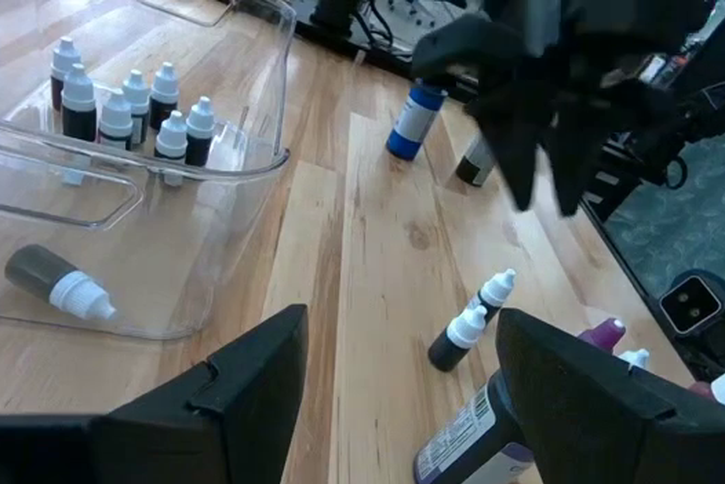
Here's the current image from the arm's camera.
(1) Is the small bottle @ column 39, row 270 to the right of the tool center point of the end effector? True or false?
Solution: false
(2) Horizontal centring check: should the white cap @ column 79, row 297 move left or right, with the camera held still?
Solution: right
